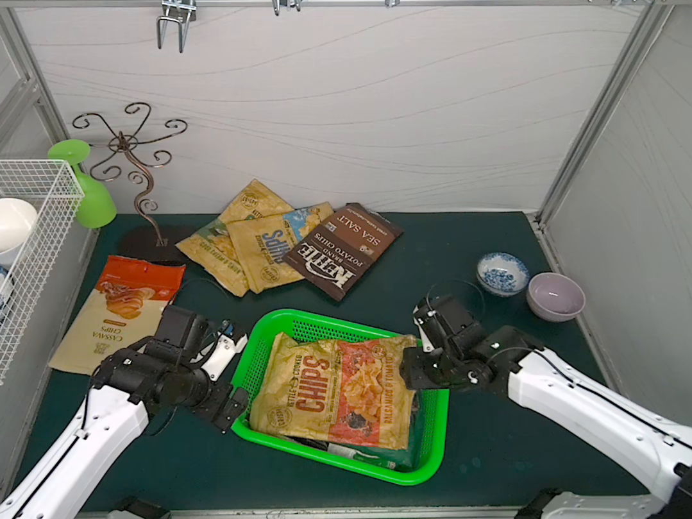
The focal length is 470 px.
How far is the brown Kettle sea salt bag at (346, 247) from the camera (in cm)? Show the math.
Edge pixels: (317, 223), (375, 271)
Actual span: about 19.3 cm
Span in pixels = sqrt((375 - 317)^2 + (271 - 223)^2) = 75 px
Distance = focal length * actual span / span in pixels = 470 * 19.3 / 75 = 120.9 cm
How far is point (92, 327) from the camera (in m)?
1.016
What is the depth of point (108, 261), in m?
1.128
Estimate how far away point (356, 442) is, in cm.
81.1
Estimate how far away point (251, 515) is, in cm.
81.5
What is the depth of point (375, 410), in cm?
84.9
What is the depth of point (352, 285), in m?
1.083
